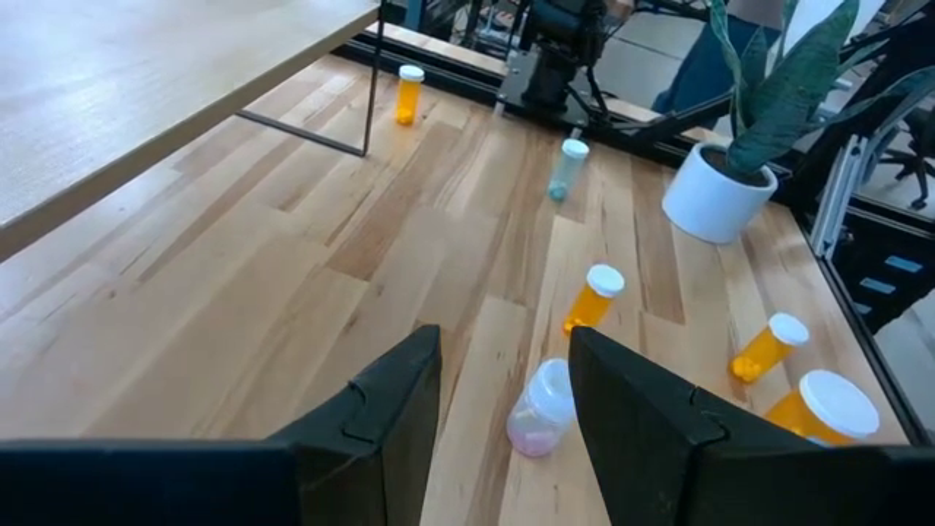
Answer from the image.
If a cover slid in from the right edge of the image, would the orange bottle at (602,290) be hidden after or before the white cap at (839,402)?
after
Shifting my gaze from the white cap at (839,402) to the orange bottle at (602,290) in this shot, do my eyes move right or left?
left
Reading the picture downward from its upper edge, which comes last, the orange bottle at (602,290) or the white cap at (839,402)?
the white cap
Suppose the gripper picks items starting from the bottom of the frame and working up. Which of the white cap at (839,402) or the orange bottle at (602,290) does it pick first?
the white cap
